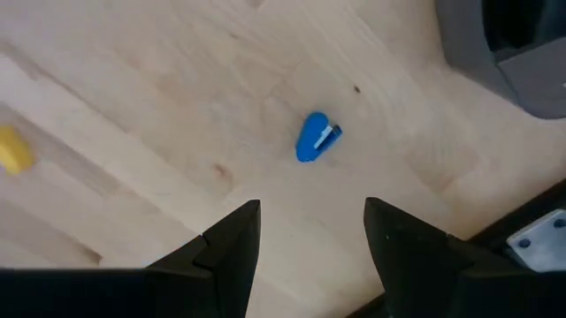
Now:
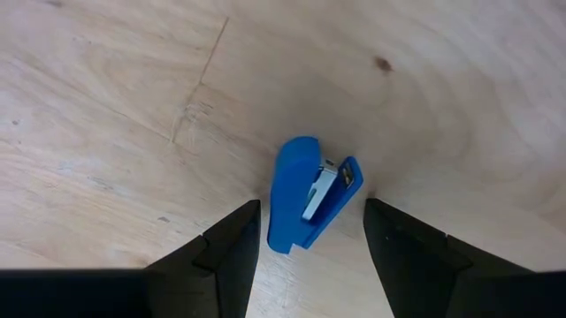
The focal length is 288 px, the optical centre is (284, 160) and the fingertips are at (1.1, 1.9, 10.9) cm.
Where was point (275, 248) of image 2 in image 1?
[299, 156]
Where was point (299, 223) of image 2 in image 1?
[312, 149]
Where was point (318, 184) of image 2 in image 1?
[324, 132]
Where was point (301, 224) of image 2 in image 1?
[312, 150]
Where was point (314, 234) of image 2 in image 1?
[317, 155]
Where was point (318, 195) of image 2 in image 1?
[322, 137]
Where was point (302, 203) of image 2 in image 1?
[315, 140]
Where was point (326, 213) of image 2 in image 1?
[325, 143]
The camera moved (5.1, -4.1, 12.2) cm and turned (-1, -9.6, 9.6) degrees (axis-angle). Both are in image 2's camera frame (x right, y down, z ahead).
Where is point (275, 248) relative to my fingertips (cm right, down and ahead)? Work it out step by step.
Same point in image 1: (299, 156)
Lens distortion: small
Corrected for the turn = (299, 156) rotated by (1, 9.6, -9.6) degrees = (347, 144)
Shift in y = 144 - 248 = -104 px
Pixels from centre = 144 - 160 = -16 px
Depth = (focal length * move down - pixels from centre * move ahead) / shift = (288 * (-4.1) - (-16) * 12.2) / (-104) = (-1180.8 - (-195.2)) / (-104) = -985.6 / (-104) = 9.5 cm
Right of the camera = (x - centre x) * depth / focal length = (275 - 284) * 9.5 / 288 = -0.3 cm
Down from the camera = (y - centre y) * depth / focal length = (248 - 160) * 9.5 / 288 = 2.9 cm
From the fingertips = (right, down, depth) - fingertips = (-0.3, 2.9, 9.5) - (1.1, 1.9, 10.9) = (-1.4, 1.0, -1.4) cm
Between the fingers? yes
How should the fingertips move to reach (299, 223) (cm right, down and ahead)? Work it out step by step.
Same point in image 1: (312, 149)
Lens distortion: small
Corrected for the turn = (312, 149) rotated by (1, 9.6, -9.6) degrees = (359, 135)
Shift in y = 135 - 223 = -88 px
Pixels from centre = 135 - 160 = -25 px
Depth = (focal length * move down - pixels from centre * move ahead) / shift = (288 * (-4.1) - (-25) * 12.2) / (-88) = (-1180.8 - (-305)) / (-88) = -875.8 / (-88) = 10.0 cm
Right of the camera = (x - centre x) * depth / focal length = (299 - 284) * 10.0 / 288 = 0.5 cm
Down from the camera = (y - centre y) * depth / focal length = (223 - 160) * 10.0 / 288 = 2.2 cm
From the fingertips = (right, down, depth) - fingertips = (0.5, 2.2, 10.0) - (1.1, 1.9, 10.9) = (-0.6, 0.3, -0.9) cm
Between the fingers? yes
